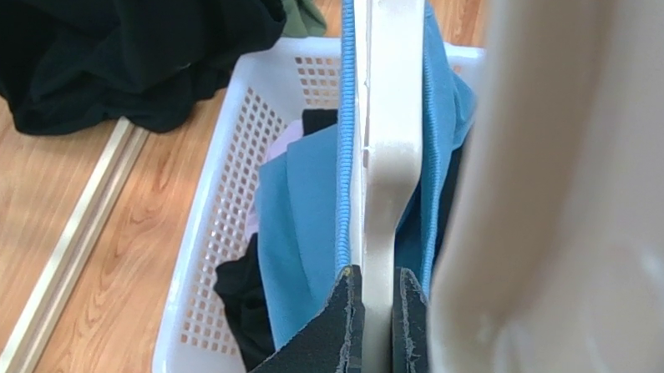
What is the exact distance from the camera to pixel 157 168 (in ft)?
2.10

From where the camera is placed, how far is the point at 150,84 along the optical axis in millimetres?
567

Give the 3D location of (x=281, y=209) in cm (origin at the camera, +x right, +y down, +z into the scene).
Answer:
(-4.0, 1.9, 44.5)

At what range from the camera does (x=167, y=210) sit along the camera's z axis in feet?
2.01

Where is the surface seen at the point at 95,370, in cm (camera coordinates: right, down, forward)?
(-23.6, 18.5, 55.5)

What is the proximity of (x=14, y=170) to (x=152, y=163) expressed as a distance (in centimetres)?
17.3

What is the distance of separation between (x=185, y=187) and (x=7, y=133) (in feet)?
0.84

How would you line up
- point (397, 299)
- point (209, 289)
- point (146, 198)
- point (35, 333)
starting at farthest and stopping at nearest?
point (146, 198) > point (35, 333) > point (209, 289) > point (397, 299)

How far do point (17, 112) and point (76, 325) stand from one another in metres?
0.27

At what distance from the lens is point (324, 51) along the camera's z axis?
20.99 inches

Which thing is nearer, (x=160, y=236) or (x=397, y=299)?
(x=397, y=299)

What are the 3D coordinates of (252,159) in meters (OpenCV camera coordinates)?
(-0.077, -0.026, 0.550)

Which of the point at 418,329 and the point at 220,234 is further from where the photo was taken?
the point at 220,234

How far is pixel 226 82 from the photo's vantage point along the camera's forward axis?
0.66 metres

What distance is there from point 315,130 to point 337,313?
1.368 feet

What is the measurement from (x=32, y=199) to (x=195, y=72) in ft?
0.80

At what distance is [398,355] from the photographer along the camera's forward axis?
3.42 inches

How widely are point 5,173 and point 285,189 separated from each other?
41.3 cm

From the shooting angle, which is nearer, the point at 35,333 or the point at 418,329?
the point at 418,329

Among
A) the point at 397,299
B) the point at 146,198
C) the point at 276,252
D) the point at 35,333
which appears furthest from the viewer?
the point at 146,198

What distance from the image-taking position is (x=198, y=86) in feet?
2.08

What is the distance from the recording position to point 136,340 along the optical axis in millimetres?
559

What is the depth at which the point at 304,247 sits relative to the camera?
41.6 cm
